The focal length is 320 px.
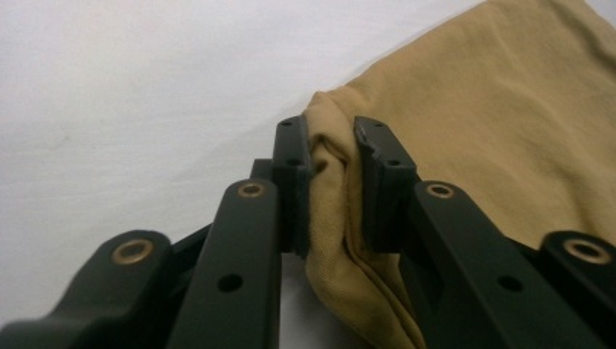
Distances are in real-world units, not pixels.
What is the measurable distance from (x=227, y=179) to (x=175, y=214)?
19 millimetres

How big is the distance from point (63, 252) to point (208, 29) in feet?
0.311

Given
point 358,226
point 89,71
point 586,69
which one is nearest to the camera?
point 358,226

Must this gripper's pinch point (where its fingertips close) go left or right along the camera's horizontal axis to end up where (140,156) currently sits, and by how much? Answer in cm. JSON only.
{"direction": "left", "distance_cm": 5.8}

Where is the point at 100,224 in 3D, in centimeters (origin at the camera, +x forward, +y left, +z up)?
(9.0, 6.0, -1.4)

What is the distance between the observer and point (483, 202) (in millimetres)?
99

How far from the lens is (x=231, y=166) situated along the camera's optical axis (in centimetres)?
10.5

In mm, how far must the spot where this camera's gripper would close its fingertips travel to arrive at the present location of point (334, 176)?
20

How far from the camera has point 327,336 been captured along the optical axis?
0.085 m

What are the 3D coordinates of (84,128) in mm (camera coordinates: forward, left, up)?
(101, 72, 15)

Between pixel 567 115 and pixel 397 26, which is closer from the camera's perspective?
pixel 567 115

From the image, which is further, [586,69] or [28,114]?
[586,69]

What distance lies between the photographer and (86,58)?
0.369ft

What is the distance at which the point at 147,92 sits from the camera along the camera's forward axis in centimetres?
11.1

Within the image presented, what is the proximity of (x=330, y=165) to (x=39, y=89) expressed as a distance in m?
0.100

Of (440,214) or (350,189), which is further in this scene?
(350,189)

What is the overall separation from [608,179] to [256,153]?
0.388ft

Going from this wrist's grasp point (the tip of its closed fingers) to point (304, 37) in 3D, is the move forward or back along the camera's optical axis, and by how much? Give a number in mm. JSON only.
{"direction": "forward", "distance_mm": 28}

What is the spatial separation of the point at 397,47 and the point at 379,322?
117mm

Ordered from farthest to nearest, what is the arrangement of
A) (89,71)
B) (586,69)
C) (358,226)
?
(586,69)
(89,71)
(358,226)

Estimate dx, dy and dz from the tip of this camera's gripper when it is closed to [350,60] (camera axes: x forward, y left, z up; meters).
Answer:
(0.027, -0.014, 0.044)

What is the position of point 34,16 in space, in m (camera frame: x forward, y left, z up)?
(0.117, 0.102, 0.059)

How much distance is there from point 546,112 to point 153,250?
13.8cm

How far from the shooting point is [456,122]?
0.112 meters

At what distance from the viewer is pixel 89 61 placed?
0.112 m

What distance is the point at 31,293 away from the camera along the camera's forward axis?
0.080 metres

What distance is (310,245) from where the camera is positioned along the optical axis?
0.084m
